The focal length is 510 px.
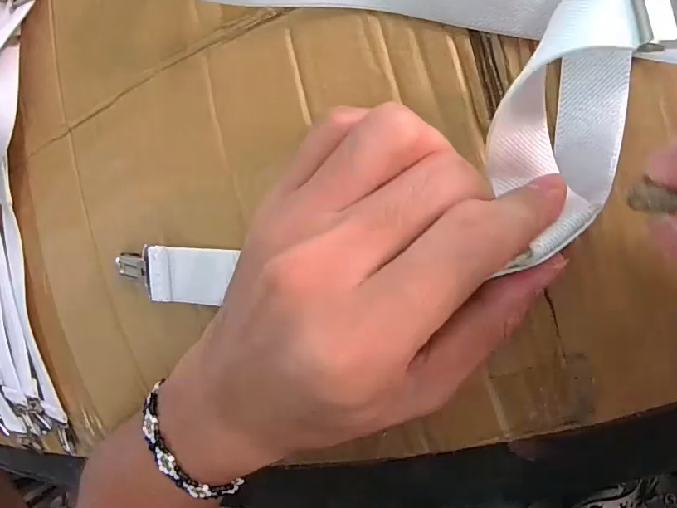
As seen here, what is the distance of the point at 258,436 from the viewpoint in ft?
0.54

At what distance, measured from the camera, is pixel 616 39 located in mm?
103

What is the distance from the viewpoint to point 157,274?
0.23 meters

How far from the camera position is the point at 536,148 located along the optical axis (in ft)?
0.49

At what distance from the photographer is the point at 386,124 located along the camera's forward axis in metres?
0.13

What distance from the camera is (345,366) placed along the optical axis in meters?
0.12

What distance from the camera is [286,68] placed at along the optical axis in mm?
199

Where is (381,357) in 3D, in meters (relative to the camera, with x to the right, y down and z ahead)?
(0.009, 0.024, 0.117)

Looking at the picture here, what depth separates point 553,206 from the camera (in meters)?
0.14

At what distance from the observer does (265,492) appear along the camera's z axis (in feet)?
0.89
